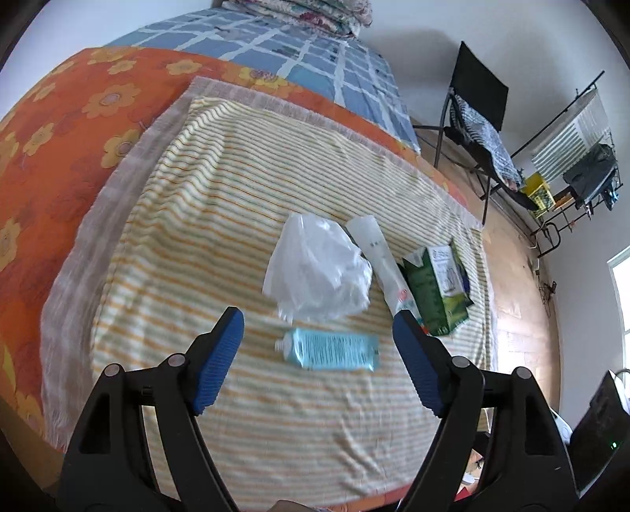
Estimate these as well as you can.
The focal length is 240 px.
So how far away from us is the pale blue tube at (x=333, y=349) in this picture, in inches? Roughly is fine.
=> 8 in
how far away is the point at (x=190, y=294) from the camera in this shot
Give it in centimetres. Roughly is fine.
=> 17 cm
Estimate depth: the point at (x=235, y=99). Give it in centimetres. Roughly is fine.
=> 29 cm
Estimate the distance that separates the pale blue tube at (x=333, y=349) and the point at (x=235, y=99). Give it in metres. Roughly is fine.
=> 0.34 m
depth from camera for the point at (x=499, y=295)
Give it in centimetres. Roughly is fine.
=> 104 cm
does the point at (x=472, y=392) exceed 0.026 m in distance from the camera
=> yes
